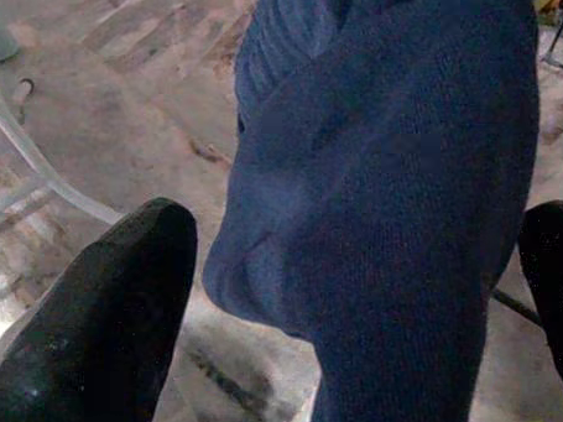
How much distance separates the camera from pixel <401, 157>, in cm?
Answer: 6.6 cm
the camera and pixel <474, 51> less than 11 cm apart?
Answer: yes
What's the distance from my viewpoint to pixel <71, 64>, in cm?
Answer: 108.5 cm
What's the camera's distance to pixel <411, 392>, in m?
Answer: 0.058 m
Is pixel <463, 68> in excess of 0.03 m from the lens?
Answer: yes
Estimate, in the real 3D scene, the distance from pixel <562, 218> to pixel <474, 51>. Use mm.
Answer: 37 mm
